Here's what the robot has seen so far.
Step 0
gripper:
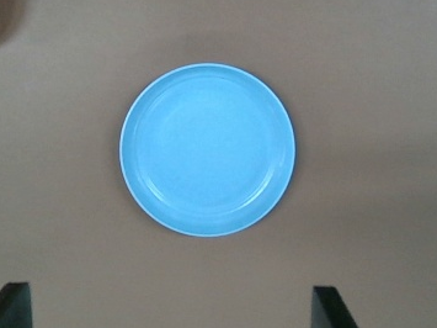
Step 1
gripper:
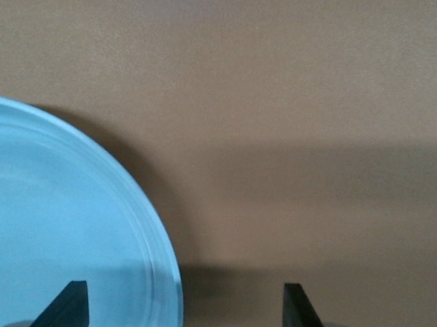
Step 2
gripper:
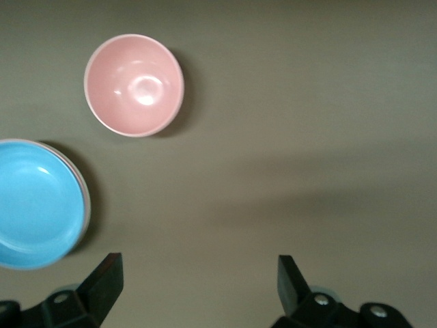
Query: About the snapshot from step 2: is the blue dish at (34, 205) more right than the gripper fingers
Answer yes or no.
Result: No
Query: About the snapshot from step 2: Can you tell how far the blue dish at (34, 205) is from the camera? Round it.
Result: 43 cm
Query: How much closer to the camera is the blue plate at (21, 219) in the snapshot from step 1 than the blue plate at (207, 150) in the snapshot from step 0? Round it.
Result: 38 cm
